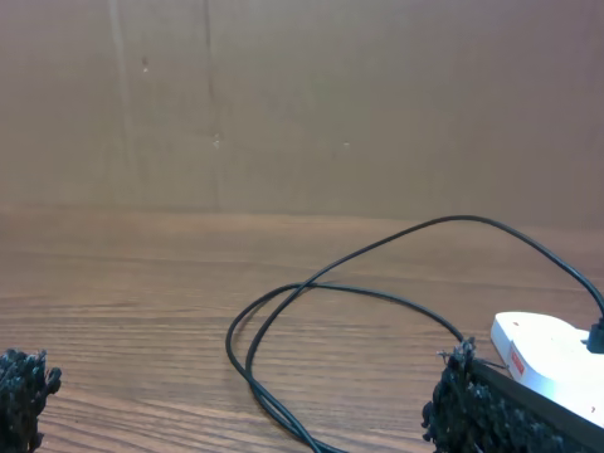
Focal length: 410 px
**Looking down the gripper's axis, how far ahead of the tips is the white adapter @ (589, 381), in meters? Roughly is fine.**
Roughly 0.12 m.

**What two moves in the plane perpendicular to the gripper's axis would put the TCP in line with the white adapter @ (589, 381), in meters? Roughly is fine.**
Right 0.21 m, down 0.12 m.

